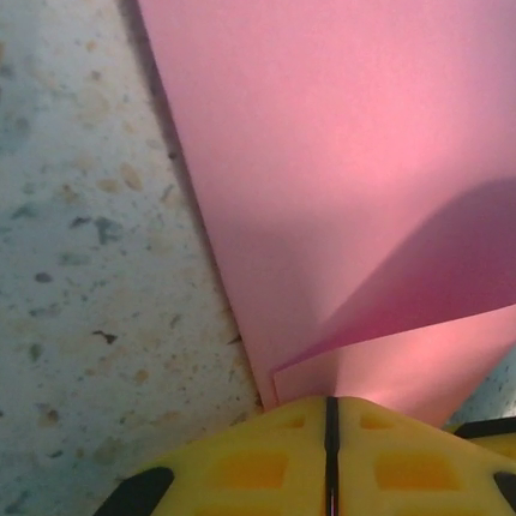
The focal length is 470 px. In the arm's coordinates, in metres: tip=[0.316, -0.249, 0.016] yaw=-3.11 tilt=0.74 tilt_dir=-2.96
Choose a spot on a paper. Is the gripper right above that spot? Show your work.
Paper: at (376, 115)
Where the gripper would land: (313, 404)
Error right in the image ≈ 0.014 m
Error up in the image ≈ 0.057 m
Image right, in the arm's axes = (cos(yaw), sin(yaw)) = (cos(-3.11), sin(-3.11)) = (-1.000, -0.032)
Image up, in the arm's axes = (-sin(yaw), cos(yaw)) = (0.032, -1.000)
Move = error right × image right + error up × image up = 0.014 × (-1.000, -0.032) + 0.057 × (0.032, -1.000) = (-0.012, -0.057) m
Target = tip + move = (0.316, -0.249) + (-0.012, -0.057) = (0.304, -0.306) m
Distance to move = √((-0.012)² + (-0.057)²) = 0.058 m
Lined up (within 0.02 m)? 0.058 ≥ 0.02, so no
